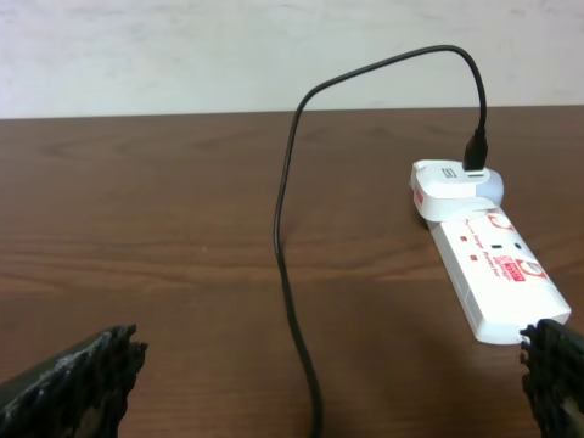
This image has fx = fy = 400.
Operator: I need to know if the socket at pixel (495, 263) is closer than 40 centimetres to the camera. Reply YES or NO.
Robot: YES
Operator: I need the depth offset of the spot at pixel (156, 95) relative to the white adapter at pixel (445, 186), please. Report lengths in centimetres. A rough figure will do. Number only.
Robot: 27
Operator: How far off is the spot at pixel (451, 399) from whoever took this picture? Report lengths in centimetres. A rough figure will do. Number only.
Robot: 22
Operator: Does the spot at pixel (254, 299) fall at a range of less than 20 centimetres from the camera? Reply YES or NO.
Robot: NO
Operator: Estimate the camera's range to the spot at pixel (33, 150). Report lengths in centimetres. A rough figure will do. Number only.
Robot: 53
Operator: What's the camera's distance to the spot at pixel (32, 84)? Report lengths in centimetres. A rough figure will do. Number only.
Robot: 57
